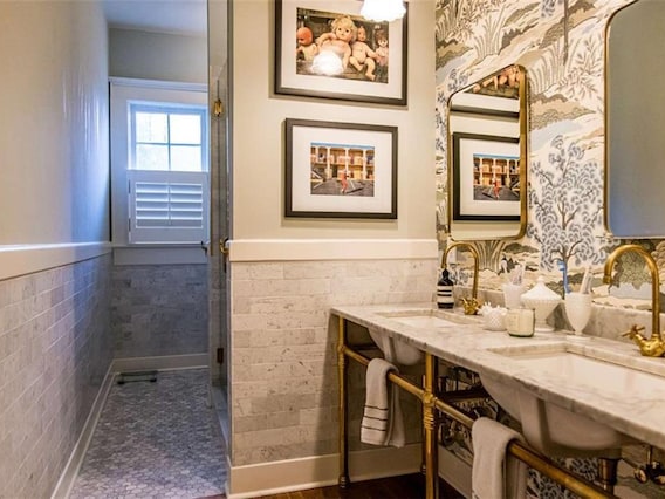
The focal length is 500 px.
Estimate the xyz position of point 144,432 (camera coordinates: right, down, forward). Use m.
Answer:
(-1.12, 1.09, 2.98)

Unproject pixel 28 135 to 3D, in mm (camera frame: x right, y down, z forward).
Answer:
(-1029, -386, 1695)

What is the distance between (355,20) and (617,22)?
1209mm

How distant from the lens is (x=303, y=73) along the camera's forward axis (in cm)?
228

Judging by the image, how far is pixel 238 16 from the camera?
218 cm

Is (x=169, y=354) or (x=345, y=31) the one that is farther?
(x=169, y=354)

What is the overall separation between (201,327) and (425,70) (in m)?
3.07

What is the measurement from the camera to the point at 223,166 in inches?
137

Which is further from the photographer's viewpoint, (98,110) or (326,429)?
(98,110)

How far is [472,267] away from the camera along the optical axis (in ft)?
7.39

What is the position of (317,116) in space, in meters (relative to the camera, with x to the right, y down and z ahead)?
(-0.07, -0.61, 2.31)

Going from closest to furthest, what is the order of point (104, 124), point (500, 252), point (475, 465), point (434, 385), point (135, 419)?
point (475, 465) → point (434, 385) → point (500, 252) → point (135, 419) → point (104, 124)

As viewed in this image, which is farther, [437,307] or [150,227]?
[150,227]

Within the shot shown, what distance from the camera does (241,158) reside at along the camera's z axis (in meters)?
2.21

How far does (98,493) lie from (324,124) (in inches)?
77.5

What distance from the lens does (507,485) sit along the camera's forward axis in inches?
47.2

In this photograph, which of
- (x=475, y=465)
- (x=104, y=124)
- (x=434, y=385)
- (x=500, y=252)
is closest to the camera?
(x=475, y=465)

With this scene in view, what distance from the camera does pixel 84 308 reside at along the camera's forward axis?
2846 mm

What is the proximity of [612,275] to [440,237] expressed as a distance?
103 cm

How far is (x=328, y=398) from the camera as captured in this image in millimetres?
2350

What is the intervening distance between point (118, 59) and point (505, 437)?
4430mm

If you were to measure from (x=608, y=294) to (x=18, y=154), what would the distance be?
1.90 m

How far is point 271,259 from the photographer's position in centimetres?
225
